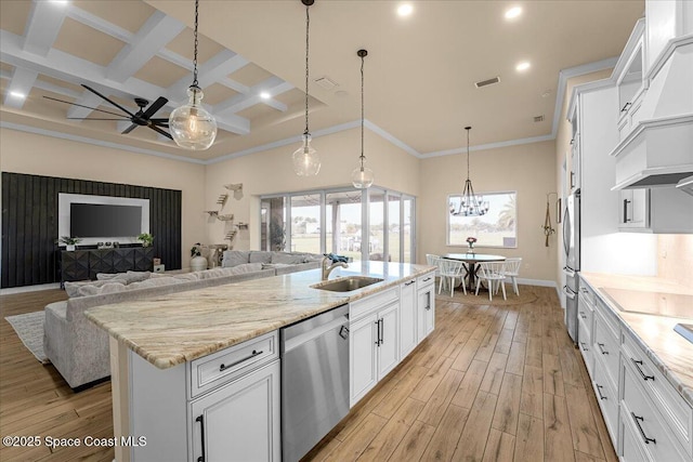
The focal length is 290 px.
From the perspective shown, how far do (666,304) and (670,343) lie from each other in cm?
85

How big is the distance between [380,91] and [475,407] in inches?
164

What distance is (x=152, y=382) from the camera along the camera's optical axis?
1.24 m

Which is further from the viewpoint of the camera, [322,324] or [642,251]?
[642,251]

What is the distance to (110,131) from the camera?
20.6ft

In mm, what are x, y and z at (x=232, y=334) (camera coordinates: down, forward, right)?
(452, 1257, -497)

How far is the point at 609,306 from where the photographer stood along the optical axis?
177 centimetres

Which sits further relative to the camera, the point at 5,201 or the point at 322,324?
the point at 5,201

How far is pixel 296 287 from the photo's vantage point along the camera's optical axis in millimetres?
2285

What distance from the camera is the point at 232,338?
1.22m

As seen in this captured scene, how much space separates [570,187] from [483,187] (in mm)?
3409

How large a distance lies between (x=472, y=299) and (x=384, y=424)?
397 centimetres

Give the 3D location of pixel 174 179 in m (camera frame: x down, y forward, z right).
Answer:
(-1.47, 8.20, -4.87)

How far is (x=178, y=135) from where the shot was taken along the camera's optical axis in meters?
2.52

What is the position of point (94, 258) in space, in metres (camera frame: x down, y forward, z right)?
(0.60, 6.36, -5.54)

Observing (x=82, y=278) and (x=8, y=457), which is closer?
(x=8, y=457)

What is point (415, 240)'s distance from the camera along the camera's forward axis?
801 cm

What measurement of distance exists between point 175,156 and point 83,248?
3.18 meters

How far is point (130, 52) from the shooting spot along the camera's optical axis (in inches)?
147

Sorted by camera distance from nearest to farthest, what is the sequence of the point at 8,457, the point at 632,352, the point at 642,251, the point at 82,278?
the point at 632,352 < the point at 8,457 < the point at 642,251 < the point at 82,278

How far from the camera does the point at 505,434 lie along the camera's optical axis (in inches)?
76.3

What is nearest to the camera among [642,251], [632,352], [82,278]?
[632,352]

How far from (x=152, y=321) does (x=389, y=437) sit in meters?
1.61
